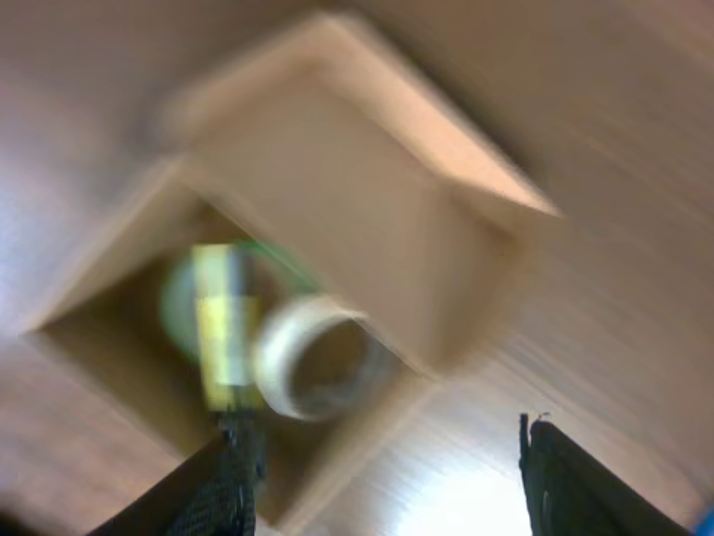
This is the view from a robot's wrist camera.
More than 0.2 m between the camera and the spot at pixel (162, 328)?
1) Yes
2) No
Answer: 1)
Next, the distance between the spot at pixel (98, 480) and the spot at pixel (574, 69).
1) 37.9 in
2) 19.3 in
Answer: 2)
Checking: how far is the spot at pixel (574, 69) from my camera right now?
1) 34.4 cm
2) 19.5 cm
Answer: 1)
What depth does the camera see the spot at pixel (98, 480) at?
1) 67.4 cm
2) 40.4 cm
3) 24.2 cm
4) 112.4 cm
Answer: 2)
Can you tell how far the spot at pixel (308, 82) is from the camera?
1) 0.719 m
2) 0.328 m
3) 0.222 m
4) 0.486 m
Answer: 2)
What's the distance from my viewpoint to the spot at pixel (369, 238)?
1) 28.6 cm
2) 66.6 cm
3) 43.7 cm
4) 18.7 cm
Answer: 1)
